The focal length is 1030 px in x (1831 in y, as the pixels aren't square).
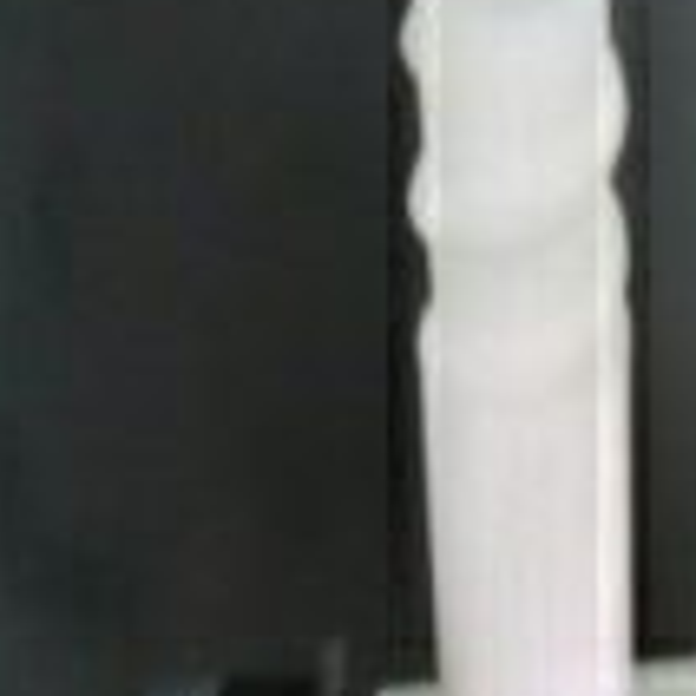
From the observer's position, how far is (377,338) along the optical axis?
0.16 metres

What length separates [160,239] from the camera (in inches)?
6.40

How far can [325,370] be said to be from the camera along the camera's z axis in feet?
0.53

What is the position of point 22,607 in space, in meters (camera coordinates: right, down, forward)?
(-0.048, 0.021, 0.167)

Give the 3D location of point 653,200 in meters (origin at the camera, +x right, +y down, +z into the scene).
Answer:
(0.047, -0.013, 0.155)

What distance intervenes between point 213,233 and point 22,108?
30 mm

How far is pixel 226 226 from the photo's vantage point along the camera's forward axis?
161 millimetres

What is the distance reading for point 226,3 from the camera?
16.0 cm

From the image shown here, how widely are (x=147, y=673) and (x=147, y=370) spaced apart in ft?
0.08

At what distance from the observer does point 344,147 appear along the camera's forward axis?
15.9 centimetres

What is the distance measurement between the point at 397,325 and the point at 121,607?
0.156ft

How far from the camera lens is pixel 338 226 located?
15.9cm

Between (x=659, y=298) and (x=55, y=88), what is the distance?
9.3 centimetres

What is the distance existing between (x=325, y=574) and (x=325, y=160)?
1.40 inches

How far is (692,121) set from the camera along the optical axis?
0.15 m

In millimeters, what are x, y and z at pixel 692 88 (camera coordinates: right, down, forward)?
(53, -22, 154)

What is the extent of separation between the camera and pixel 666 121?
0.507ft
